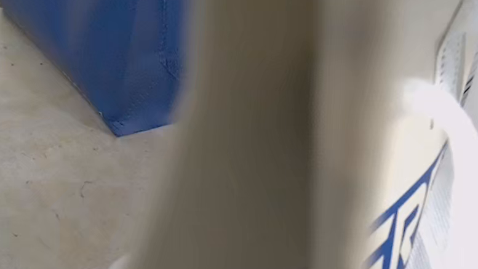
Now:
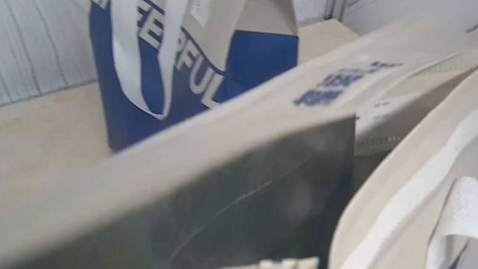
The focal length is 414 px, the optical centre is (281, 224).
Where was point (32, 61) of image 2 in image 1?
out of view
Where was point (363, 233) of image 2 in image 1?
moved
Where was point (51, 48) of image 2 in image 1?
out of view
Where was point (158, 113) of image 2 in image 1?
out of view
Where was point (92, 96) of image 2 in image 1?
out of view
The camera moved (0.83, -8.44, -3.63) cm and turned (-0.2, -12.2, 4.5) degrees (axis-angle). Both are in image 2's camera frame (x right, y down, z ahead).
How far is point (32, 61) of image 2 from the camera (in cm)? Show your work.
Same point in image 1: out of view, so can't triangulate
Estimated depth ~ 49.0 cm
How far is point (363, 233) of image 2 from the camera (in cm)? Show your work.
Same point in image 1: it moved, so can't triangulate
Estimated depth ~ 10.8 cm
